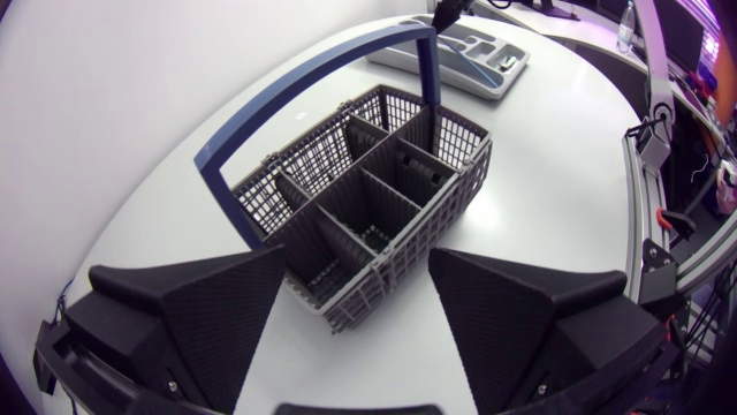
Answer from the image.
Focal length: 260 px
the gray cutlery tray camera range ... 52 centimeters
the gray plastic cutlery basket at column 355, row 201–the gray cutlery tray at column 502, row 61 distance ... 55 centimeters
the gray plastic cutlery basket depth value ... 26 centimeters
